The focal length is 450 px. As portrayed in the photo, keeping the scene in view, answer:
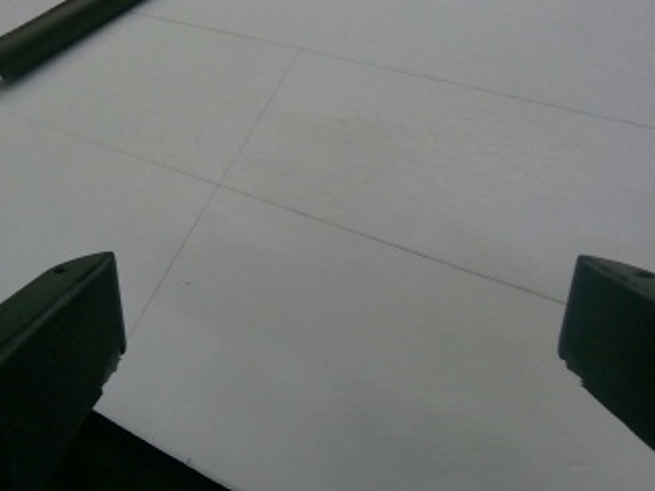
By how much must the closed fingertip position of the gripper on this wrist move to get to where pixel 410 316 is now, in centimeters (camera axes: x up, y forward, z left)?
(-2.1, 6.4, -3.1)

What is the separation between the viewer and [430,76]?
22.6 cm

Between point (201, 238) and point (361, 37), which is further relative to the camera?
point (361, 37)

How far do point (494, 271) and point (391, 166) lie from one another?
0.210 ft

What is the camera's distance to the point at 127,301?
0.188 m

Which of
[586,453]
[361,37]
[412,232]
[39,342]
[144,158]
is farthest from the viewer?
[361,37]

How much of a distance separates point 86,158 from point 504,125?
0.207 metres

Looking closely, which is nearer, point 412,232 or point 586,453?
point 586,453

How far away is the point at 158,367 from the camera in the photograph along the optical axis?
0.576ft

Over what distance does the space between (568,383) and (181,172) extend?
0.186 metres

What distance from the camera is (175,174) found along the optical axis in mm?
214

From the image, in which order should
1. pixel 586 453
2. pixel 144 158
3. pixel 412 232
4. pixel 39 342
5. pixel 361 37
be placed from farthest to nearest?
pixel 361 37 > pixel 144 158 > pixel 412 232 > pixel 586 453 > pixel 39 342

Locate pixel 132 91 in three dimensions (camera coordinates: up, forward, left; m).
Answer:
(0.086, 0.240, 0.109)

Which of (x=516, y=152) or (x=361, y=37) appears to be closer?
(x=516, y=152)

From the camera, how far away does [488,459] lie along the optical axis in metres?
0.155

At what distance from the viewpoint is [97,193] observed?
21.3 centimetres

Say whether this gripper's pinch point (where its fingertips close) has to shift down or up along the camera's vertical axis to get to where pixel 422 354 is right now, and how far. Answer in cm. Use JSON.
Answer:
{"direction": "down", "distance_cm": 3.5}

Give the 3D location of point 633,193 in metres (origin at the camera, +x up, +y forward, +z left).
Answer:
(0.022, 0.191, -0.126)

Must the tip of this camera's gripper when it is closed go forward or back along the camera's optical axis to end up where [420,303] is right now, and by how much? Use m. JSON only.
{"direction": "forward", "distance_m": 0.066}

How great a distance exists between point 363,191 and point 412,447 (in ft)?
0.347

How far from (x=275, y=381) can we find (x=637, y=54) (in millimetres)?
226

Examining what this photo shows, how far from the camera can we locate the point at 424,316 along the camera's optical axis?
17.7cm

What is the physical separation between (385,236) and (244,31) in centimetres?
15.1

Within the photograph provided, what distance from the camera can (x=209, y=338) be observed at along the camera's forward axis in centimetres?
17.9

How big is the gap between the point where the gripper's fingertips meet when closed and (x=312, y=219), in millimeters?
87

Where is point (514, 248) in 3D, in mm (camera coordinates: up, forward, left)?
(-1, 185, -75)

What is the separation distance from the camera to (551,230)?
18.7cm
